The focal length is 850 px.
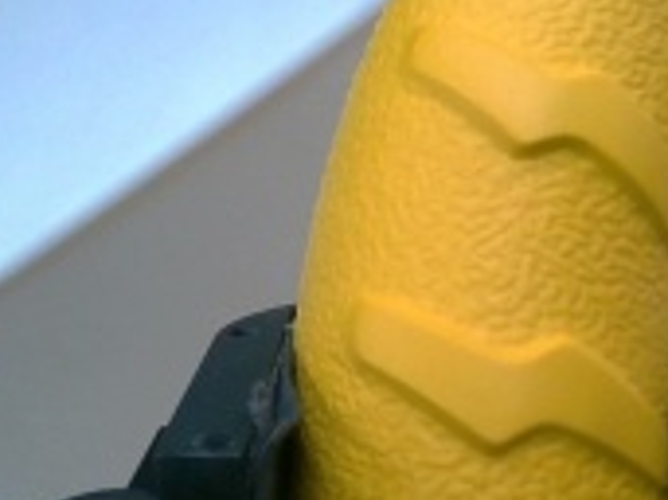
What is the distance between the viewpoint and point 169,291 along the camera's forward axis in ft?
0.732

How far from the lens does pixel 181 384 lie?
24.0cm

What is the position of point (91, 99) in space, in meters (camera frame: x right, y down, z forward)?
(-0.100, -0.062, 0.368)

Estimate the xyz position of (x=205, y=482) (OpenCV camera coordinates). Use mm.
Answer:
(-11, 20, 72)

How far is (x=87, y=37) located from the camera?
360 millimetres

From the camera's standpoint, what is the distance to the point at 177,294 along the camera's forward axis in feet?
0.740

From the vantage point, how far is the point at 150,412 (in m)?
0.238

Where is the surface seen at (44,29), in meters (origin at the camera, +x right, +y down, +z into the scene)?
(-0.113, -0.086, 0.354)

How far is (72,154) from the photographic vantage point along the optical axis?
0.370 m

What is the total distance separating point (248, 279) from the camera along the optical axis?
235 mm

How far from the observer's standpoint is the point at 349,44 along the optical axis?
0.217 m

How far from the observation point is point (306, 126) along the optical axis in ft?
0.727
